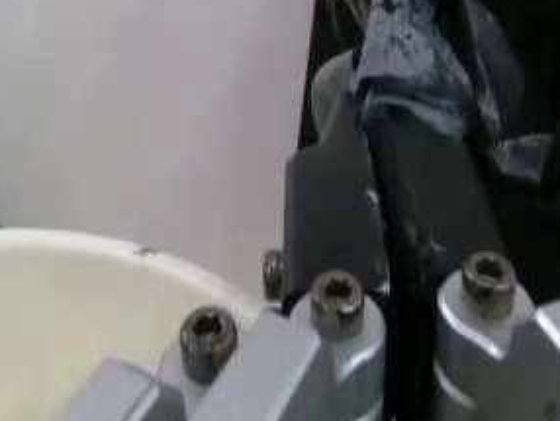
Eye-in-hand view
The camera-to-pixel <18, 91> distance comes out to 0.60 m.
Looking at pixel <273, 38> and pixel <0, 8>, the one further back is pixel <0, 8>.
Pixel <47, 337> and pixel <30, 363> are 0.01 m apart.
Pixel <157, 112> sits 0.53 m from the camera.
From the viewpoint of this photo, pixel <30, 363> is 0.26 m away.
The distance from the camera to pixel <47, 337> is 0.26 m.
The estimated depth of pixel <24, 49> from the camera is 0.58 m.
